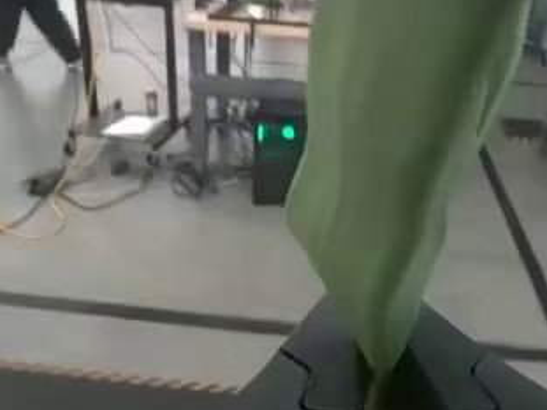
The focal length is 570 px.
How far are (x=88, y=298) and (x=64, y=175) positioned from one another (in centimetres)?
106.5

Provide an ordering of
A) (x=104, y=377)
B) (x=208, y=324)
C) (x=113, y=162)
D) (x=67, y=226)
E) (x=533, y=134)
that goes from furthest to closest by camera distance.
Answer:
1. (x=533, y=134)
2. (x=113, y=162)
3. (x=67, y=226)
4. (x=208, y=324)
5. (x=104, y=377)

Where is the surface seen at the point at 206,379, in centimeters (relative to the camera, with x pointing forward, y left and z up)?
(185.5, 21.3, -56.0)

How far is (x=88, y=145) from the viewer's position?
10.907 feet

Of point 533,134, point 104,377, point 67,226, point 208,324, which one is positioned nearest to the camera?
point 104,377

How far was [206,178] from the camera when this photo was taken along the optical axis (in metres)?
3.039

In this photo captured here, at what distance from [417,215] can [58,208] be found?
114.25 inches

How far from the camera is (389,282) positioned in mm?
77

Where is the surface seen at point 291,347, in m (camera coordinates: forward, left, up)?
(0.076, -0.002, -0.019)

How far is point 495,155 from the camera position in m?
3.528

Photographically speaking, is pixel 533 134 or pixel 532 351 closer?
pixel 532 351

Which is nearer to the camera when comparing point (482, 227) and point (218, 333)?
point (218, 333)

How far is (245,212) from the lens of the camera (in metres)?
2.810

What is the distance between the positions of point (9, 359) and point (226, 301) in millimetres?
754

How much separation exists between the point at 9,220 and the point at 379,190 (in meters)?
2.851

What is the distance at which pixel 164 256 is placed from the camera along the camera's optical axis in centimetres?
246.0

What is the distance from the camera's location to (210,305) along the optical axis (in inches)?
86.11

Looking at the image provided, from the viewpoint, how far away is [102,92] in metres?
3.697

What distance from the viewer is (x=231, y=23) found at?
2.695 metres

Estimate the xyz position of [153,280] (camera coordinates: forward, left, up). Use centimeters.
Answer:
(231.0, 47.3, -30.1)

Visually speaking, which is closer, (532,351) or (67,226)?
(532,351)

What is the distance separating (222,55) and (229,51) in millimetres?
42

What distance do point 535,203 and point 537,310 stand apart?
964mm
